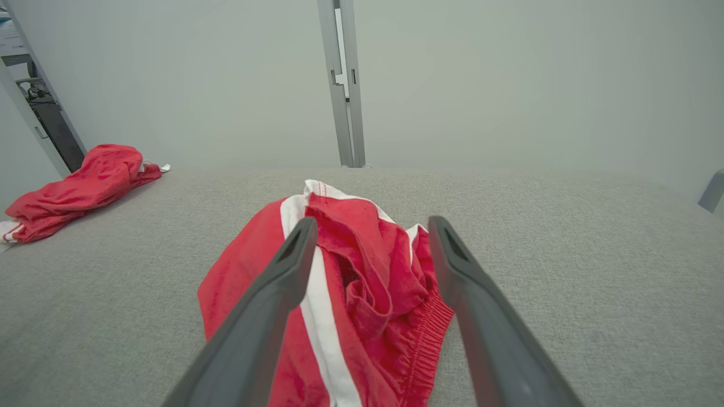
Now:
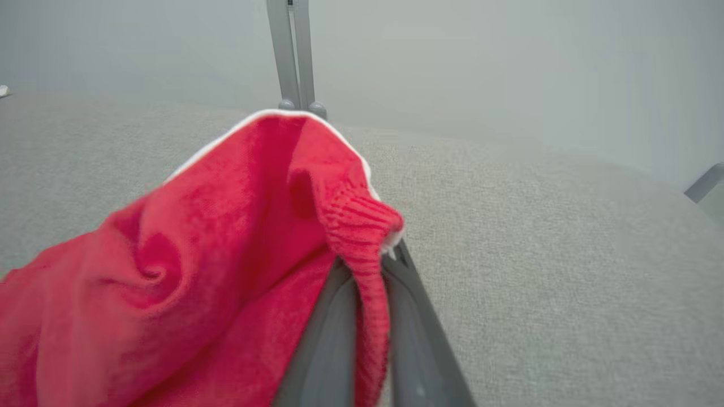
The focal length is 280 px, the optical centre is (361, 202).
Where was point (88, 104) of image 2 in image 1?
[234, 169]
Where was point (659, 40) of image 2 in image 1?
[624, 84]
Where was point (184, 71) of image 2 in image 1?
[269, 153]
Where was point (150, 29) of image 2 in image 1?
[248, 126]
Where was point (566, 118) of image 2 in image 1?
[568, 152]
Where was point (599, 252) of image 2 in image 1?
[582, 210]
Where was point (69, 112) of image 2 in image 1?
[225, 174]
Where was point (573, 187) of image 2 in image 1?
[564, 182]
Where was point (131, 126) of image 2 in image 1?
[270, 177]
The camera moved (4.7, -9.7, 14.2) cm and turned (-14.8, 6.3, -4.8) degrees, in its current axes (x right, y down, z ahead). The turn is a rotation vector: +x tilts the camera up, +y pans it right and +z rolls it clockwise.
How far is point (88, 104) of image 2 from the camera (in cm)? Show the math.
Match in image 1: (234, 169)
Lens distortion: too large to triangulate
Depth by eye ≈ 32.9 cm
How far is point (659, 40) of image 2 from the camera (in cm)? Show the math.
Match in image 1: (624, 84)
Lens distortion: too large to triangulate
Depth by eye ≈ 44.6 cm
